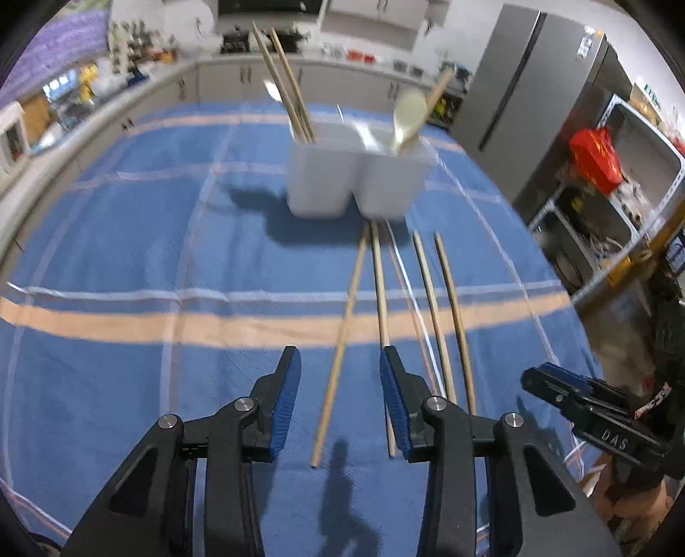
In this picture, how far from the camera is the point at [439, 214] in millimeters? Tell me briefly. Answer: Close to 344 millimeters.
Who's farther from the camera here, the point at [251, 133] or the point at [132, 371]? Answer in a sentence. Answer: The point at [251, 133] is further.
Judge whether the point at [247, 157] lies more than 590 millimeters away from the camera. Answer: No
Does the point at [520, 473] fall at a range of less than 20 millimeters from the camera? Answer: No
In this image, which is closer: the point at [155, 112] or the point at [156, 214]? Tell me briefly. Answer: Looks like the point at [156, 214].
